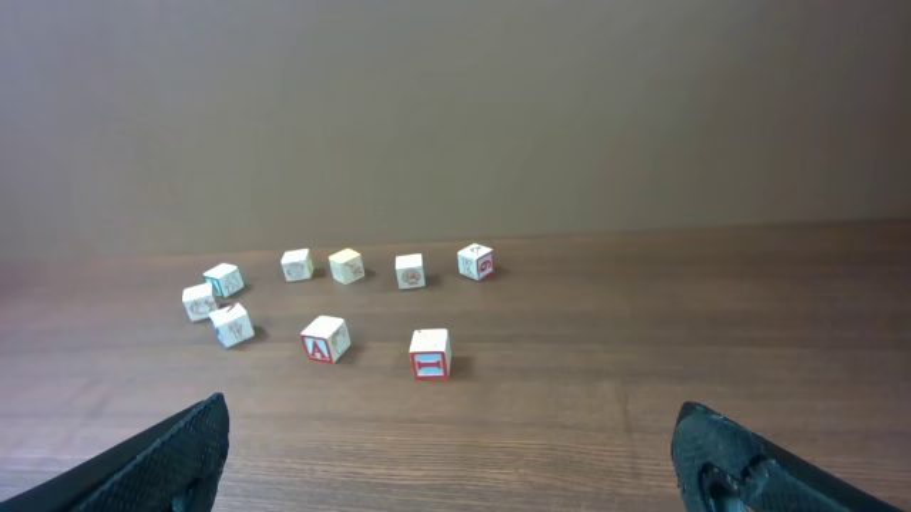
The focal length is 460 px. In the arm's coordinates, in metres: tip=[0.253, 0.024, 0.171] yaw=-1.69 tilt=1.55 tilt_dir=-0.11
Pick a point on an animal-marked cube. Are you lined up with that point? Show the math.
Animal-marked cube: pixel (323, 336)
Where the gripper would land if lowered vertically: below the picture
Error right in the picture ≈ -0.130 m
Error up in the picture ≈ 0.264 m
Picture right, in the arm's axes = (cos(yaw), sin(yaw)) = (cos(-1.69), sin(-1.69)) = (-0.119, -0.993)
Picture up, in the arm's axes = (-sin(yaw), cos(yaw)) = (0.993, -0.119)
Move = error right × picture right + error up × picture up = -0.130 × (-0.119, -0.993) + 0.264 × (0.993, -0.119) = (0.278, 0.098) m
Goal = tip + move = (0.253, 0.024) + (0.278, 0.098) = (0.531, 0.122) m
Distance to move = √(0.278² + 0.098²) = 0.295 m
Lined up (within 0.02 m)? 0.295 ≥ 0.02, so no
